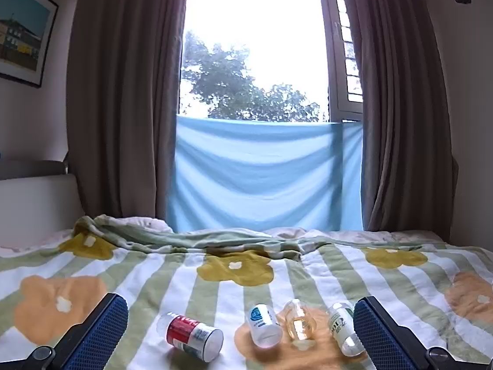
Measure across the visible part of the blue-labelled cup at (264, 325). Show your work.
Physical size ≈ 5.3 cm
Edges: (250, 330), (276, 321)
Size in the image = √((276 - 250)² + (330 - 321)²) = 28 px
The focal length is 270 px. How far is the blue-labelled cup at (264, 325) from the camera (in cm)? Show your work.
Distance from the camera = focal length × physical size / size in the image = 270 × 5.3 / 28 = 51.1 cm
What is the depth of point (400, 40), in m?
1.080
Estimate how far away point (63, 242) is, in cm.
81.4
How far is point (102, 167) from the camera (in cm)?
123.1
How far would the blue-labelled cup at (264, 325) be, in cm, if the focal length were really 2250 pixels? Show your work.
Distance from the camera = focal length × physical size / size in the image = 2250 × 5.3 / 28 = 425.9 cm
